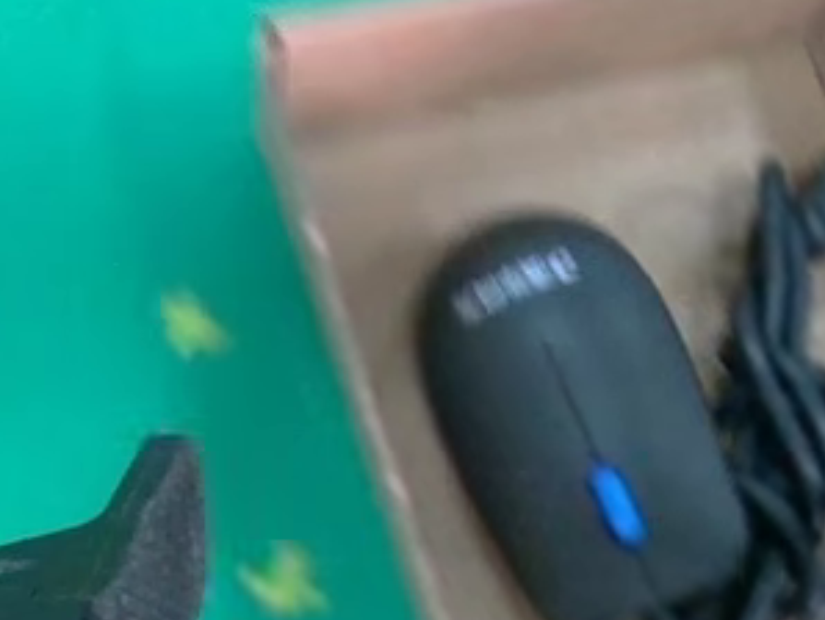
length the mouse at (577, 422) please
[metres]
approximately 0.107 metres
Check whether the width of the mouse at (577, 422) is under 0.08 metres. Answer yes or no.
yes
How far is the mouse at (577, 422) from where the picture was taken, in metres?
approximately 0.297 metres
